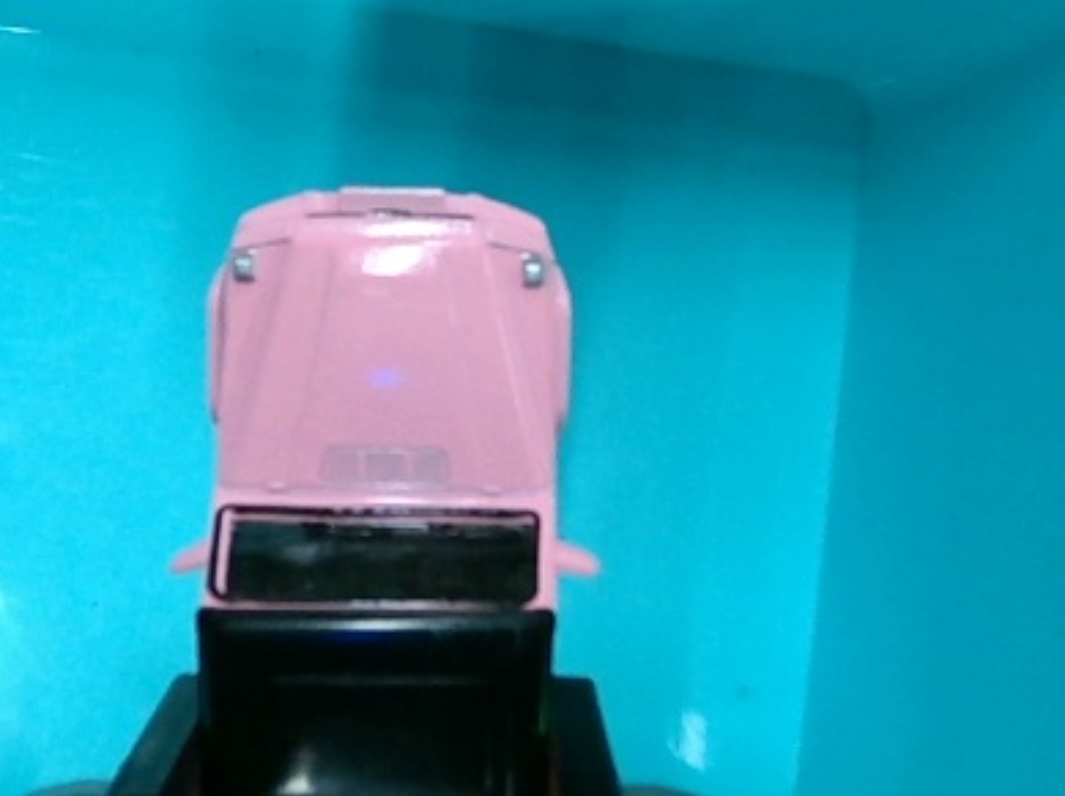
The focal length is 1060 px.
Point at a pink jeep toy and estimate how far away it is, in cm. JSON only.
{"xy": [387, 324], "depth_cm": 15.1}
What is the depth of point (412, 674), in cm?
13.6
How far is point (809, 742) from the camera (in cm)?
27.3
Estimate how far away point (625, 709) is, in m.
0.266
